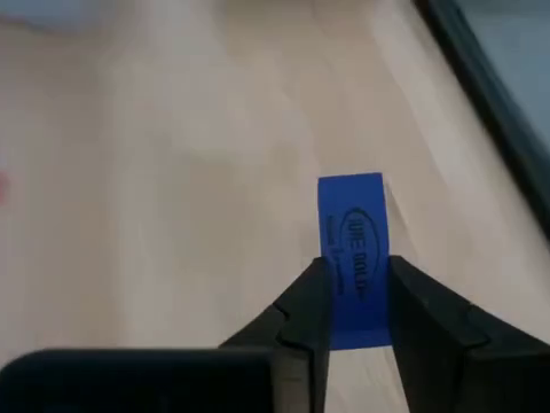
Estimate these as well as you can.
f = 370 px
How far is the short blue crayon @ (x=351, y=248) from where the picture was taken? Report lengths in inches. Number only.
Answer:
4.0
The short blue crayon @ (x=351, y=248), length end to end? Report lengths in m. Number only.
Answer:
0.047
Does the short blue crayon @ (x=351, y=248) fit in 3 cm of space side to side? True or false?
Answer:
true
